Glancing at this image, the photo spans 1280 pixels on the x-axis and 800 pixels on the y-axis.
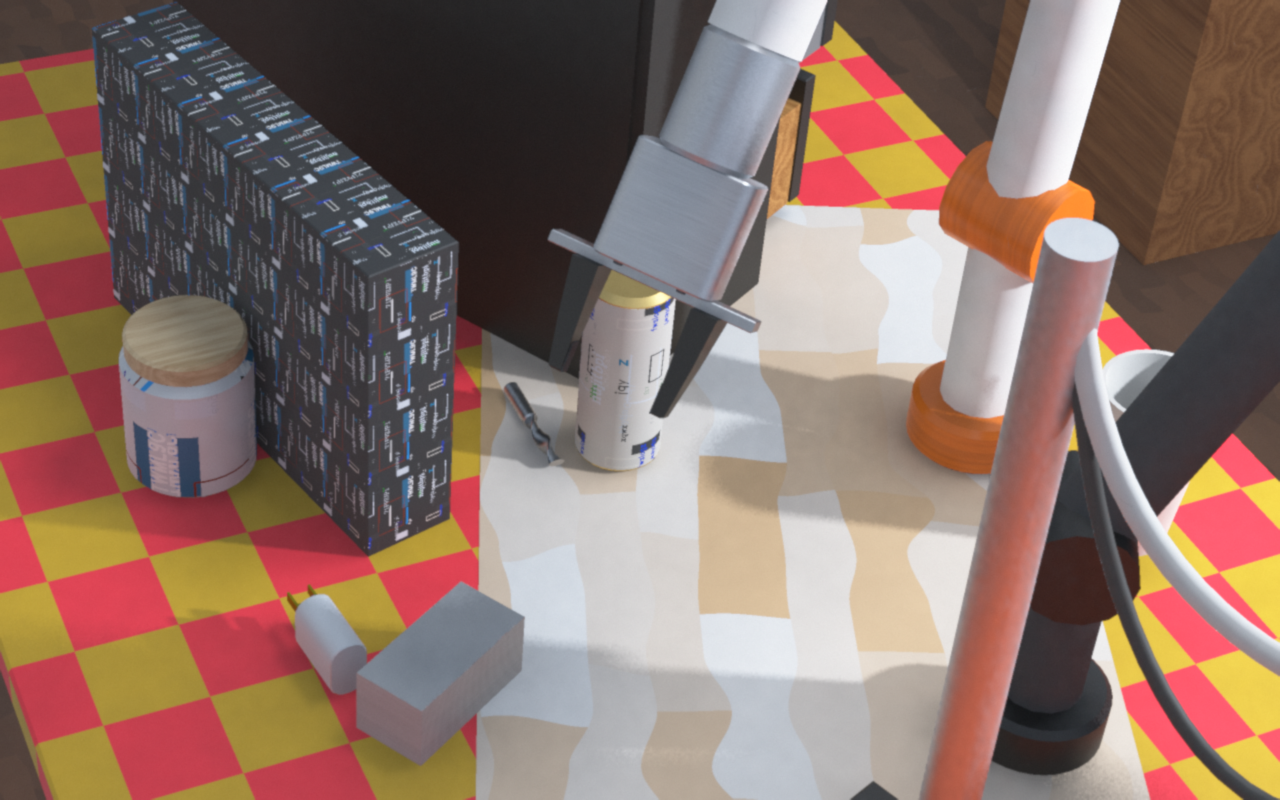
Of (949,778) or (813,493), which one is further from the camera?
(813,493)

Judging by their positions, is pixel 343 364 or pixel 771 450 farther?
pixel 771 450

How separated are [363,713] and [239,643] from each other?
98mm

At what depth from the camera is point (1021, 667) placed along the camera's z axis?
1.28 metres

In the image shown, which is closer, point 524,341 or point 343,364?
point 343,364

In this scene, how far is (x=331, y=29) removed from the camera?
1514 mm

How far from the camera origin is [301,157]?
134.7cm

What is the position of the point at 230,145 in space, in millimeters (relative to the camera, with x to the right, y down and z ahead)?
(-231, -144, 1351)

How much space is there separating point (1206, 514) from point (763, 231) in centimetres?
34.6

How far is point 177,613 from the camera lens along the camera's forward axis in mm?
1351

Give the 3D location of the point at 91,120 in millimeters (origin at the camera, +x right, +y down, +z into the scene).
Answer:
(-395, -201, 1724)

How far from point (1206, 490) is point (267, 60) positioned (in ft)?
2.18

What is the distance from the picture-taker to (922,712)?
4.377ft

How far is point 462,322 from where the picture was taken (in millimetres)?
1575

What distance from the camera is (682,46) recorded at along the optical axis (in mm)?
1394

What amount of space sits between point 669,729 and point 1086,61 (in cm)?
43.6

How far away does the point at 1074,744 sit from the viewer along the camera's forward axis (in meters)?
1.29
